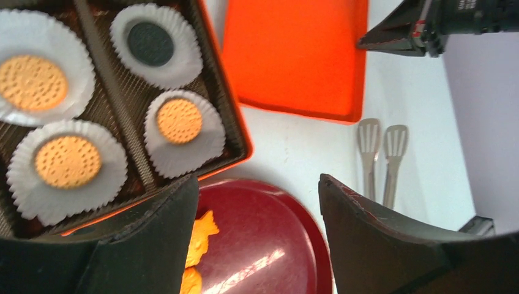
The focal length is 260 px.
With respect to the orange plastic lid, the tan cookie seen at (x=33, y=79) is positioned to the left in the frame.
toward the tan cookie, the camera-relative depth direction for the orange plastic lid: closer
